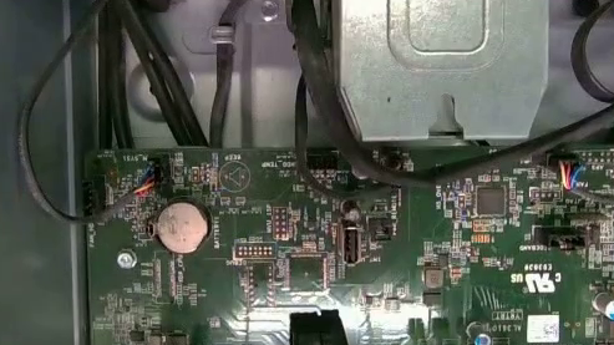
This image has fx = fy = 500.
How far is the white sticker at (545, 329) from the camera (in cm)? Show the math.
Physical size ~ 1.3 cm
Edges: (527, 329), (558, 329)
Size in pixels = 558 - 527 = 31 px
Distance = focal length * physical size / size in pixels = 500 * 1.3 / 31 = 21.0 cm
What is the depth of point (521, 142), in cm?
20.3
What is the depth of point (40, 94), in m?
0.160
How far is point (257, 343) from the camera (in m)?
0.200
